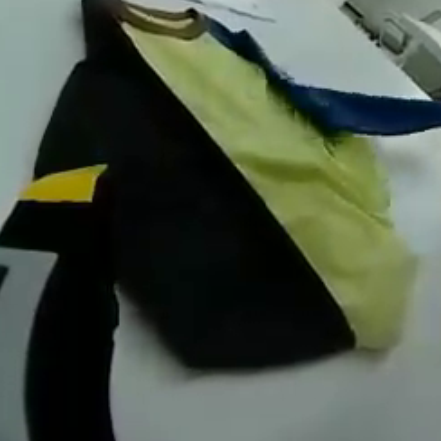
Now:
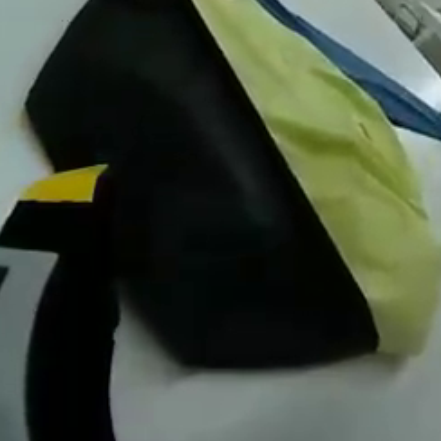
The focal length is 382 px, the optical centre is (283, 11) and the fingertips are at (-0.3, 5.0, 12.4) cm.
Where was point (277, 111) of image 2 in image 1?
[242, 146]
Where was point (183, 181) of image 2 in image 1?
[164, 214]
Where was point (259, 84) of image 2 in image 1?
[222, 121]
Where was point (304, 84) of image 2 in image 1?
[269, 117]
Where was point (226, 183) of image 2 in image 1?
[201, 213]
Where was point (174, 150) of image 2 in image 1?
[153, 190]
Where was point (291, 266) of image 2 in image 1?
[265, 278]
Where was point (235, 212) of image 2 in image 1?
[211, 236]
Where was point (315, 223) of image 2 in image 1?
[286, 241]
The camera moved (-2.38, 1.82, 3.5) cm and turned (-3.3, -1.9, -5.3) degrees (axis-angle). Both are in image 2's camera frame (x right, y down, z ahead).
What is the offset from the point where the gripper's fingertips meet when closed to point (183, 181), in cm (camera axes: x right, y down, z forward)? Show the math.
Same point in image 1: (164, 214)
Lens distortion: too large to triangulate
Depth by eye ~ 16.5 cm
Right of the camera ~ -4.8 cm
Down from the camera ~ 8.2 cm
Offset = (right, down, depth) - fingertips = (-4.8, 8.2, 16.5) - (-0.3, 5.0, 12.4) = (-4.5, 3.2, 4.1) cm
Between the fingers? no
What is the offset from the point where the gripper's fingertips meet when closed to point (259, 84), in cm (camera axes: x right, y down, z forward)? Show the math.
Same point in image 1: (222, 121)
Lens distortion: too large to triangulate
Depth by eye ~ 29.1 cm
Right of the camera = (x - centre x) * depth / focal length = (259 - 283) * 29.1 / 382 = -1.8 cm
Down from the camera = (y - centre y) * depth / focal length = (84 - 11) * 29.1 / 382 = 5.6 cm
Offset = (right, down, depth) - fingertips = (-1.8, 5.6, 29.1) - (-0.3, 5.0, 12.4) = (-1.5, 0.6, 16.7) cm
Between the fingers? no
